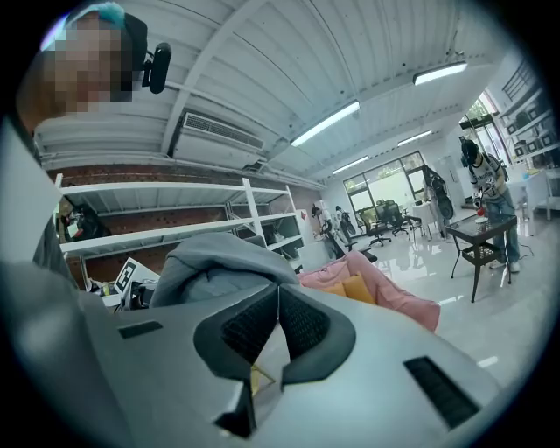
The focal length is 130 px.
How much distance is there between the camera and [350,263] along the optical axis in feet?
3.015

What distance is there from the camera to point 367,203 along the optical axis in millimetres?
4924

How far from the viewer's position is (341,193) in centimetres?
538.4

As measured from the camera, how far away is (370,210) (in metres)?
4.810

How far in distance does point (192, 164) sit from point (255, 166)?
122.5cm

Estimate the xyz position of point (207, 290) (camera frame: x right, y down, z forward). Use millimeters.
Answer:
(-65, 62, 105)

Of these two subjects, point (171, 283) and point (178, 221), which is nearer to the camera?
point (171, 283)

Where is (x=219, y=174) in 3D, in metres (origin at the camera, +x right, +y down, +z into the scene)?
(-1.108, -0.893, 2.242)

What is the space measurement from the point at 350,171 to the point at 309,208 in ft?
8.901

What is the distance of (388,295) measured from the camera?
62.6cm

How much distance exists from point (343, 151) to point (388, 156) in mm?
2440

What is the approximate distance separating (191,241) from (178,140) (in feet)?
6.402

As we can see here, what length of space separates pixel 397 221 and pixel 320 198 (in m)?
3.334

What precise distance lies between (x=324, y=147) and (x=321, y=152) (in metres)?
0.247

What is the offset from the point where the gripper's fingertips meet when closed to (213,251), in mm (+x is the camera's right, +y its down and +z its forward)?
(-61, -23, 22)

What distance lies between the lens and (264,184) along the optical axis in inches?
124.95

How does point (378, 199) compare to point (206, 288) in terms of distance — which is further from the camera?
point (378, 199)

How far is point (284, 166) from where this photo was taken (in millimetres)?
3648

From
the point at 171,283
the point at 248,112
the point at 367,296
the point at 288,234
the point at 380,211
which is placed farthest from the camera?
the point at 380,211

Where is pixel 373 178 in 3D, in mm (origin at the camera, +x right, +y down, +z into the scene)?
(3882, -1819, 4660)

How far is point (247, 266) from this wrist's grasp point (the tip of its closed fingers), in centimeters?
4.0

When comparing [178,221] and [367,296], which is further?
[178,221]

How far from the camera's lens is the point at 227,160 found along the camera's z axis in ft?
6.882

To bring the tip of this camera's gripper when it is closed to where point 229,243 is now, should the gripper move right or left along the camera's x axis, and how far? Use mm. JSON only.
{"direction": "left", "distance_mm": 54}

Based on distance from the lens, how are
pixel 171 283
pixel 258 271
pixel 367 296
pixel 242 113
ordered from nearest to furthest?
1. pixel 171 283
2. pixel 258 271
3. pixel 367 296
4. pixel 242 113

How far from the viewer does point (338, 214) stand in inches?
173.76

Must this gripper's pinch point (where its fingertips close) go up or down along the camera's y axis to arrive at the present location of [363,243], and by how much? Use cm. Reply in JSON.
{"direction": "down", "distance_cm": 56.8}
